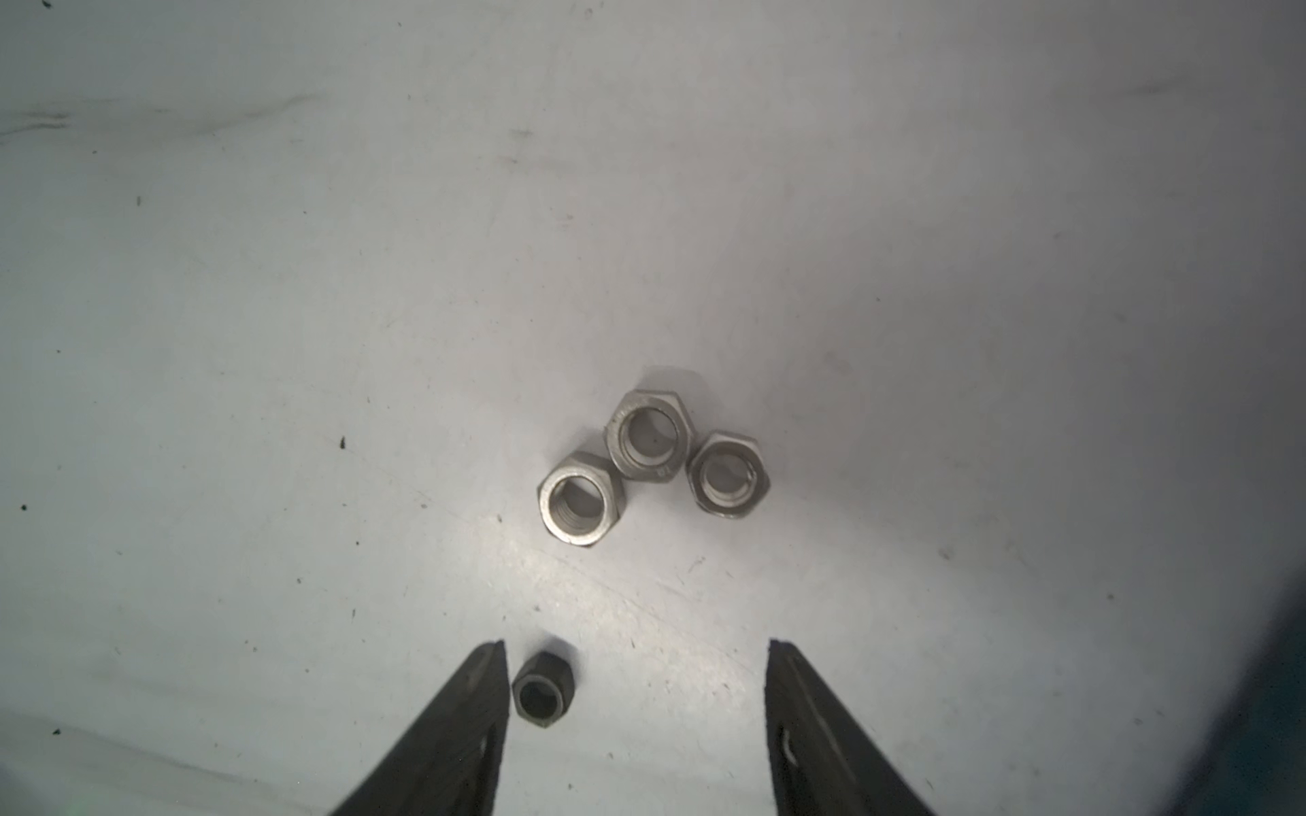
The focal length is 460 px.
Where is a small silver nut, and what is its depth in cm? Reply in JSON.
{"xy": [650, 429], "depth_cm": 13.8}
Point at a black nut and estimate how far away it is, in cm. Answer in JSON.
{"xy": [546, 684], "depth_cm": 14.8}
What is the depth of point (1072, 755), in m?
0.129
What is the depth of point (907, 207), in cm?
12.2
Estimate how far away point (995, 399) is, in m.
0.123
